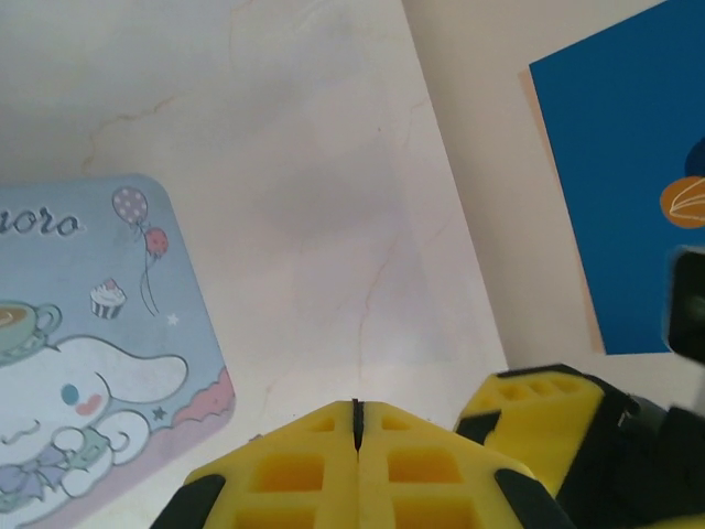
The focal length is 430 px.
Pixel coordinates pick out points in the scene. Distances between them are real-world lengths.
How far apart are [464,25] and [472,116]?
0.125 m

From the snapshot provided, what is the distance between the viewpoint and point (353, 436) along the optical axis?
0.243 ft

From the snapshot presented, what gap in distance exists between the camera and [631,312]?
0.583 metres

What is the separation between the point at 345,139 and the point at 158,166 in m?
0.213

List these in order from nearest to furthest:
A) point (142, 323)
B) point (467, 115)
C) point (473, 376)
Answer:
point (142, 323) < point (473, 376) < point (467, 115)

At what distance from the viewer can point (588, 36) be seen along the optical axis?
0.533 metres

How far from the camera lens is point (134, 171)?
0.278 m

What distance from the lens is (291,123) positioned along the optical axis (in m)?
0.396

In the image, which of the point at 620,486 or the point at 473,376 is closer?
the point at 620,486

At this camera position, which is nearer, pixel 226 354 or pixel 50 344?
pixel 50 344

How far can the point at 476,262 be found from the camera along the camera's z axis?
24.97 inches

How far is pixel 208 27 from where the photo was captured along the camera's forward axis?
1.127 ft

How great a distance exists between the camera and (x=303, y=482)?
70mm

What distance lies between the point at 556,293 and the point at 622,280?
87mm

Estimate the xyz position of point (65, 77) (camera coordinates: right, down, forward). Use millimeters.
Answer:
(-172, -111, 256)

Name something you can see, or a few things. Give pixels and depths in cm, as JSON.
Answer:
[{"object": "key", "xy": [356, 410], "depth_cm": 8.5}]

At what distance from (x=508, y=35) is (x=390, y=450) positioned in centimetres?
65.1

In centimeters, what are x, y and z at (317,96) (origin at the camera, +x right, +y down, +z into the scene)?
(-3.5, -16.7, 43.2)
